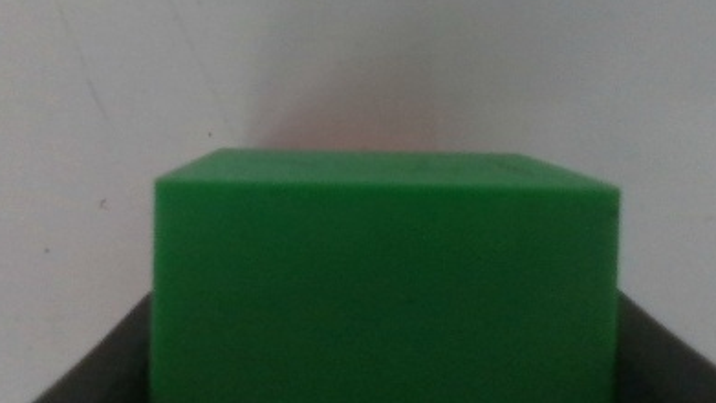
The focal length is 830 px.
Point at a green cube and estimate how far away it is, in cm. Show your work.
Location: (385, 297)
Endpoints: (154, 305), (616, 305)
Size in the image = 616 − 154 = 462 px
True size ≈ 5.6 cm
Depth = focal length × true size / size in the image = 830 × 5.6 / 462 = 10.1 cm
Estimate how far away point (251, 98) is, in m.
0.197
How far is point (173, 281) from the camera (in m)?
0.093
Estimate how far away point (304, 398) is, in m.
0.093
